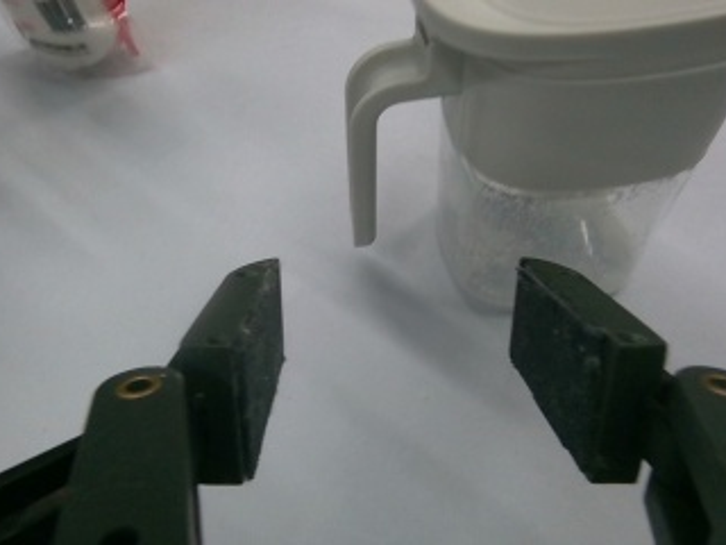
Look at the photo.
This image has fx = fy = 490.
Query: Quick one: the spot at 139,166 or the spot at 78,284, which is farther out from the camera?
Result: the spot at 139,166
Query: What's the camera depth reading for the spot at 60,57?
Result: 0.308 meters
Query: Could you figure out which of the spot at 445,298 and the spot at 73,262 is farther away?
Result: the spot at 73,262
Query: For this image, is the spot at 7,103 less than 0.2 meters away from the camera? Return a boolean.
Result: false
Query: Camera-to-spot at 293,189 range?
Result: 0.245 meters
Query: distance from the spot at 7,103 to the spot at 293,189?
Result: 0.224 meters
